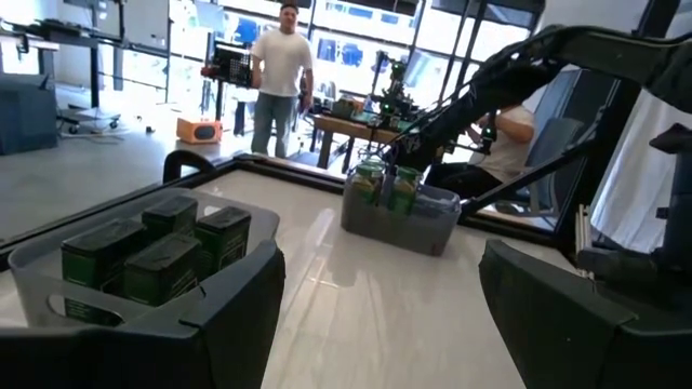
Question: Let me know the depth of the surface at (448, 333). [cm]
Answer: Roughly 34.8 cm.

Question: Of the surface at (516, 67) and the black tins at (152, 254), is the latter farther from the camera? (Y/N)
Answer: N.

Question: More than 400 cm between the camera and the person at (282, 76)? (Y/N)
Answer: N.

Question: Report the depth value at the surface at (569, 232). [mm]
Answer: Around 655 mm.

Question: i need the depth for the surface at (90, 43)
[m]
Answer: Maybe 3.089 m.

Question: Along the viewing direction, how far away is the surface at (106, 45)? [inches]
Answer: 135.5 in from the camera.

